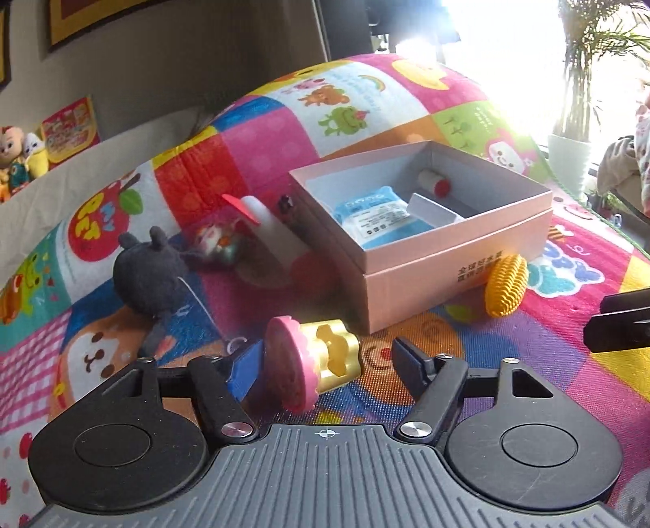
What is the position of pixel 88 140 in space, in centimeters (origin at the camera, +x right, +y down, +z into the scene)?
(-89.8, -47.9, 80.6)

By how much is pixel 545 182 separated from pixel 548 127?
1512 mm

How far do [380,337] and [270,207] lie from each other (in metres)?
0.229

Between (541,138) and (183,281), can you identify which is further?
(541,138)

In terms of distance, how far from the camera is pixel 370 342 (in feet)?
0.669

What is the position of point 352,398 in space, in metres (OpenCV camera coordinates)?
(0.015, 0.078, 0.170)

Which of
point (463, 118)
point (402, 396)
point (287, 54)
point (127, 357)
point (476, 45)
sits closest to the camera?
point (402, 396)

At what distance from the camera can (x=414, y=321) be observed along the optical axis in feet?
0.697

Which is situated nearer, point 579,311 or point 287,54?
point 579,311

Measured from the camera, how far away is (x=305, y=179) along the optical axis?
1.088ft

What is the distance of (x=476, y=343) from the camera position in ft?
0.604

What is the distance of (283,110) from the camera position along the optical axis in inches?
14.79

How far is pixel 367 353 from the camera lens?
197 mm

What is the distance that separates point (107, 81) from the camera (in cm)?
75.3

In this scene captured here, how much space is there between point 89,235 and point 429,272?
1.359ft

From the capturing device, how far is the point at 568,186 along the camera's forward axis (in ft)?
4.179

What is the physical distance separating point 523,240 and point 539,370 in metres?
0.116

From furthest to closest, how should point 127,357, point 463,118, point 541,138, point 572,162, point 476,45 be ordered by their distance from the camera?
point 476,45, point 541,138, point 572,162, point 463,118, point 127,357

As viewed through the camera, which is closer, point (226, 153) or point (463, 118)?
point (226, 153)

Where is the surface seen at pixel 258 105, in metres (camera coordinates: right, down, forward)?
(-0.100, -0.239, 0.395)

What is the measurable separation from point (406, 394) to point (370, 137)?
1.127 feet

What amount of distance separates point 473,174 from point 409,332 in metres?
0.215

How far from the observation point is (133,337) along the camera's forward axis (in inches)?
9.56
